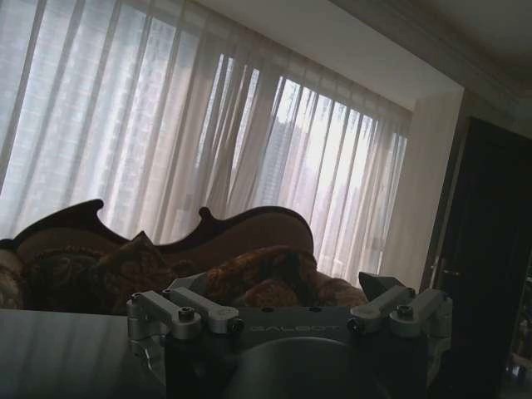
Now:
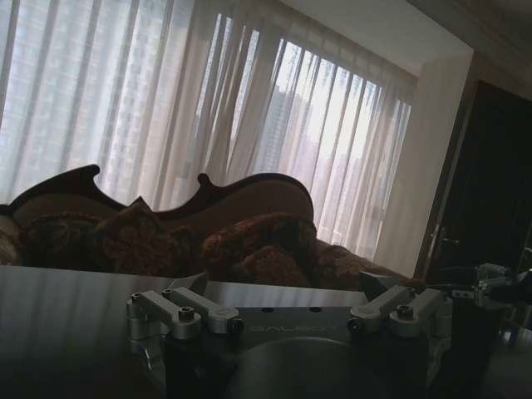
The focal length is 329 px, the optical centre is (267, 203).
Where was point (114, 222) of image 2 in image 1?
[116, 256]
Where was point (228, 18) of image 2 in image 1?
[230, 59]
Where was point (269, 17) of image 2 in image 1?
[269, 57]
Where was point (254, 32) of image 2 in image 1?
[255, 70]
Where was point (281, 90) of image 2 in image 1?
[281, 124]
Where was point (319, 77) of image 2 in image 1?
[317, 112]
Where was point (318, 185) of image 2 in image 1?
[318, 217]
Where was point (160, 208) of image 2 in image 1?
[162, 241]
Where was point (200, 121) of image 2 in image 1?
[202, 155]
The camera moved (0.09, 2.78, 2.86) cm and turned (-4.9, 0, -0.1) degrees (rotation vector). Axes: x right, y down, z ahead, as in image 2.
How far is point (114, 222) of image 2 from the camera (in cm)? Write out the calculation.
Match in image 1: (116, 256)
Lens distortion: small
With the camera's turn undone = (116, 256) rotated by (4.9, 0, 0.1) degrees = (117, 227)
Disparity in y = 227 - 222 = 5 px, too small to triangulate
Estimated depth ≈ 136.9 cm
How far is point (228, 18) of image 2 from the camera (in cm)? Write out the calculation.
Match in image 1: (230, 59)
Lens distortion: small
With the camera's turn undone = (230, 59) rotated by (4.9, 0, 0.1) degrees = (229, 24)
Disparity in y = 24 - 18 = 6 px, too small to triangulate
Estimated depth ≈ 233.0 cm
